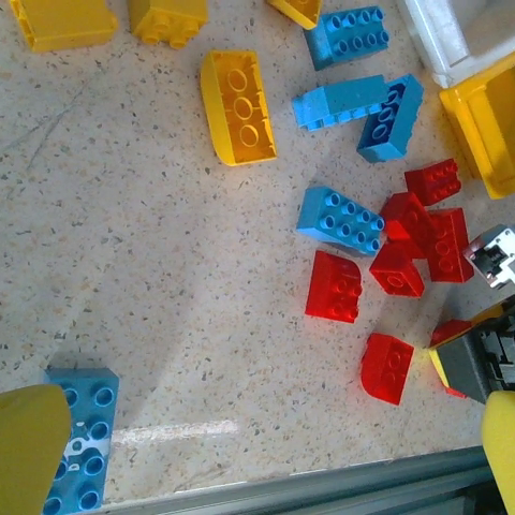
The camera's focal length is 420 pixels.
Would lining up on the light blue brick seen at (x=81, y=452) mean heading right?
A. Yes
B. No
B.

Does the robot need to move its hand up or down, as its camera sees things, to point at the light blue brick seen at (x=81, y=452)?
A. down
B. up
A.

